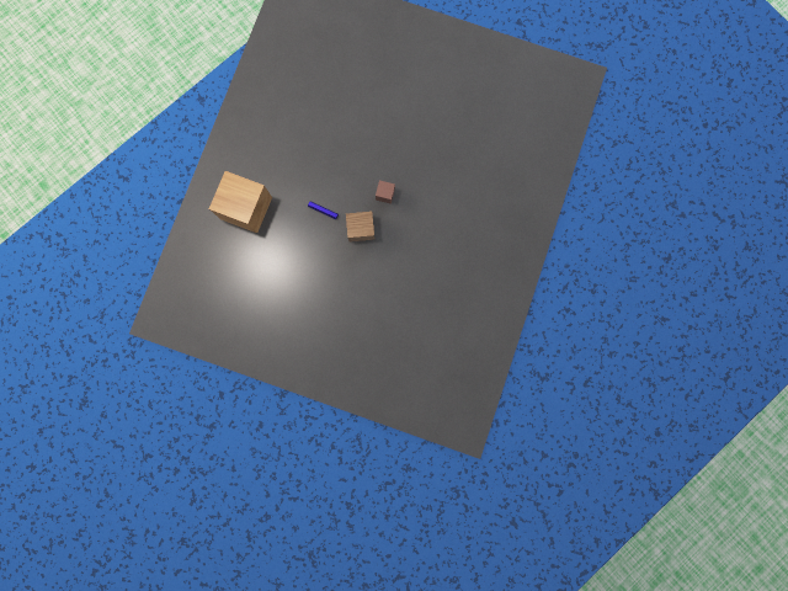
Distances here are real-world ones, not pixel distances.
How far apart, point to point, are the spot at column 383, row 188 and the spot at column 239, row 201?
6.7 inches.
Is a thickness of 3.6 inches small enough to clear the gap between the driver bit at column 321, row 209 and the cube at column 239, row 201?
No.
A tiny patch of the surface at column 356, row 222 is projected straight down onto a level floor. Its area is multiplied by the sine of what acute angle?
90 deg.
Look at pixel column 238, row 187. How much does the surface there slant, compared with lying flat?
0 deg.
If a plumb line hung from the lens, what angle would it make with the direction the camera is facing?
7 deg.
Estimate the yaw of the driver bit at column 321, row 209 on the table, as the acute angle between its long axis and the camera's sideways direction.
25 deg.
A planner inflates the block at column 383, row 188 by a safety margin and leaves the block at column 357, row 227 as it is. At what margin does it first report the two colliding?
0.8 inches.
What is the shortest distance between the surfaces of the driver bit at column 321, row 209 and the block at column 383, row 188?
1.9 inches.
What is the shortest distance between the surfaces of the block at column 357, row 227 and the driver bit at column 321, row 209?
0.4 inches.
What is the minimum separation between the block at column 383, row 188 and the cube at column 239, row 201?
5.0 inches.
